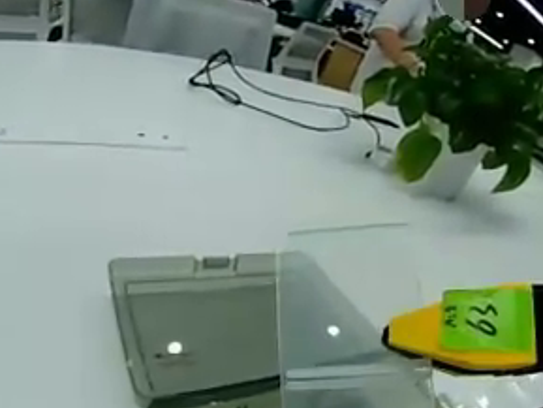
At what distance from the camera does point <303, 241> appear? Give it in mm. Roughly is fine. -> 148 mm
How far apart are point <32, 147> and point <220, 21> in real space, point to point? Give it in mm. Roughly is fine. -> 849 mm
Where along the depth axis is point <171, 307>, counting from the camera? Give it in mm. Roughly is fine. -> 242 mm
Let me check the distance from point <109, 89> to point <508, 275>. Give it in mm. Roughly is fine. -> 711 mm
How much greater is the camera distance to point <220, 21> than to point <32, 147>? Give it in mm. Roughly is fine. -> 696 mm
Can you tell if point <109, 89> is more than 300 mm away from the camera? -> yes
